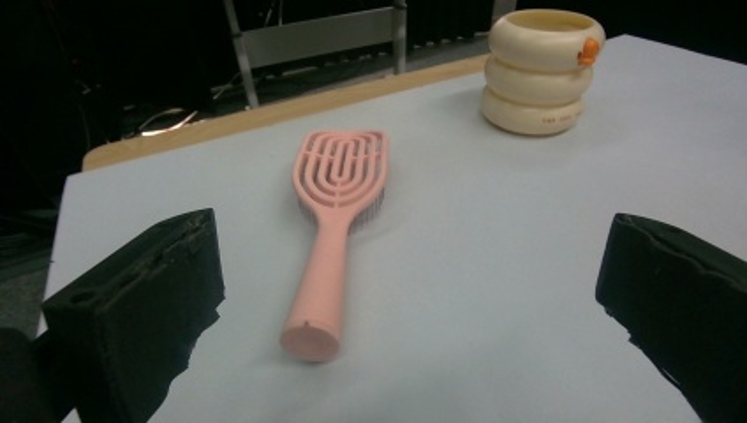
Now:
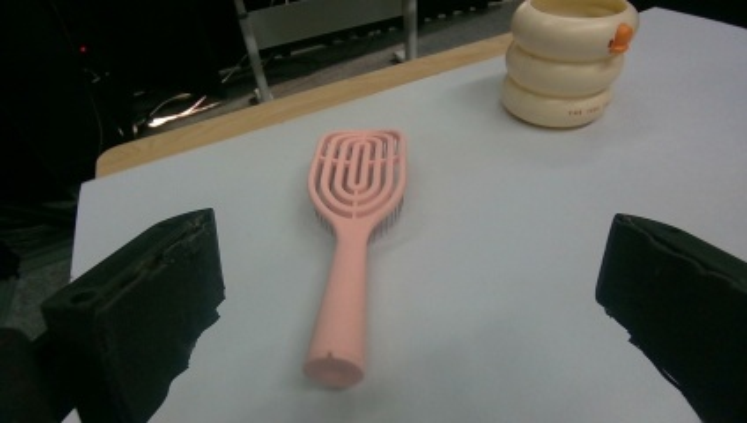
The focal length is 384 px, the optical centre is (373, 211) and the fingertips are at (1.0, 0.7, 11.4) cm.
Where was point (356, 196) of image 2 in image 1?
[339, 187]
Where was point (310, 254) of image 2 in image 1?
[293, 244]
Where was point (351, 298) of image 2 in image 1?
[330, 276]
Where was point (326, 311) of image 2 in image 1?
[305, 286]
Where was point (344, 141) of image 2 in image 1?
[329, 139]
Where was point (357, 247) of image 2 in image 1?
[337, 233]
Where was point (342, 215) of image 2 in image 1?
[325, 205]
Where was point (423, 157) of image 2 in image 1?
[406, 158]
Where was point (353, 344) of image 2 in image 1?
[329, 316]
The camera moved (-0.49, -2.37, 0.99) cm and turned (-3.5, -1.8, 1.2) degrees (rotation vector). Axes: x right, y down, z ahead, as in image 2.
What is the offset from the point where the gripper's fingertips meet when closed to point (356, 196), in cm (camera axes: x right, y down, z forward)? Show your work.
In image 1: (339, 187)
Lens distortion: small
Without the rotation = (339, 187) rotated by (3.5, 1.8, -1.2) degrees = (350, 164)
Shift in y = 164 - 196 = -32 px
Pixels from centre = 164 - 211 = -47 px
Depth = (focal length * move down - pixels from centre * move ahead) / shift = (384 * (-2.37) - (-47) * 0.99) / (-32) = (-910.08 - (-46.53)) / (-32) = -863.55 / (-32) = 27.0 cm
Right of the camera = (x - centre x) * depth / focal length = (356 - 373) * 27.0 / 384 = -1.2 cm
Down from the camera = (y - centre y) * depth / focal length = (196 - 211) * 27.0 / 384 = -1.1 cm
From the fingertips = (right, down, depth) - fingertips = (-1.2, -1.1, 27.0) - (1.0, 0.7, 11.4) = (-2.2, -1.8, 15.6) cm
Is that point where the fingertips would close? no
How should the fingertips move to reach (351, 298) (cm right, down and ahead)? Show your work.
In image 1: (330, 276)
Lens distortion: small
Without the rotation = (330, 276) rotated by (3.5, 1.8, -1.2) degrees = (344, 253)
Shift in y = 253 - 298 = -45 px
Pixels from centre = 253 - 211 = 42 px
Depth = (focal length * move down - pixels from centre * move ahead) / shift = (384 * (-2.37) - 42 * 0.99) / (-45) = (-910.08 - 41.58) / (-45) = -951.66 / (-45) = 21.1 cm
Right of the camera = (x - centre x) * depth / focal length = (351 - 373) * 21.1 / 384 = -1.2 cm
Down from the camera = (y - centre y) * depth / focal length = (298 - 211) * 21.1 / 384 = 4.8 cm
From the fingertips = (right, down, depth) - fingertips = (-1.2, 4.8, 21.1) - (1.0, 0.7, 11.4) = (-2.2, 4.1, 9.7) cm
Is that point where the fingertips would close? no
